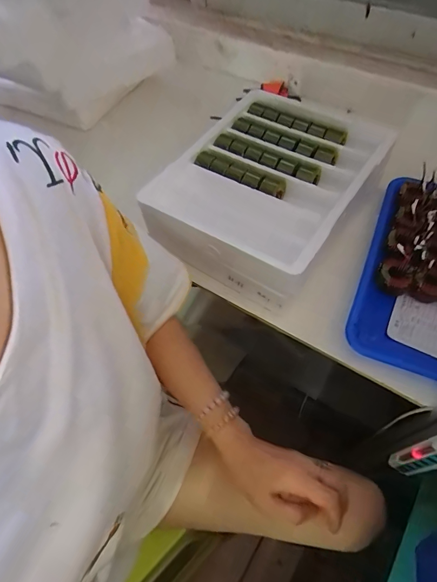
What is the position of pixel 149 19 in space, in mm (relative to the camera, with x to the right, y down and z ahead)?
(-142, -560, 754)

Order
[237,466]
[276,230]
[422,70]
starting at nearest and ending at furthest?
[237,466]
[276,230]
[422,70]

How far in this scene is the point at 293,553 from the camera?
93.9 cm

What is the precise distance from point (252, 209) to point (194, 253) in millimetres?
101

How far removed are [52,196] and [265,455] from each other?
349mm

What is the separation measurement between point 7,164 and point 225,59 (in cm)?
78.8

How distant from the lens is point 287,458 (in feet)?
1.372

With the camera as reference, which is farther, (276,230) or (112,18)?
(112,18)

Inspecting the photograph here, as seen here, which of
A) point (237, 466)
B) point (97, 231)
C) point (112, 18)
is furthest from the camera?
point (112, 18)

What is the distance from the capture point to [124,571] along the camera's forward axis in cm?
52.6

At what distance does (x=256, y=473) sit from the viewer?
414mm

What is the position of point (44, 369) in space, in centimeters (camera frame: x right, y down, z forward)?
(-11.7, 5.2, 24.5)

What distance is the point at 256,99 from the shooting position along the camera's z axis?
0.636 metres

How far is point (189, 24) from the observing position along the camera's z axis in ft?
2.759

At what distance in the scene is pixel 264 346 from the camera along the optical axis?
96.8 cm

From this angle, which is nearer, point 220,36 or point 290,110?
point 290,110

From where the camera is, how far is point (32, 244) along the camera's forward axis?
0.225 m

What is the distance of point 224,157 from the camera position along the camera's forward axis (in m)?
0.558

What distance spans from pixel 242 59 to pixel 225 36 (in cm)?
5.9

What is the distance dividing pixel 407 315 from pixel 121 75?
30.17 inches

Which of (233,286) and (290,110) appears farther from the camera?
(290,110)

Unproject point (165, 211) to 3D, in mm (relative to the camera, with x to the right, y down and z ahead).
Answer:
(-71, -106, 487)

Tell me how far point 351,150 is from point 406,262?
7.62 inches
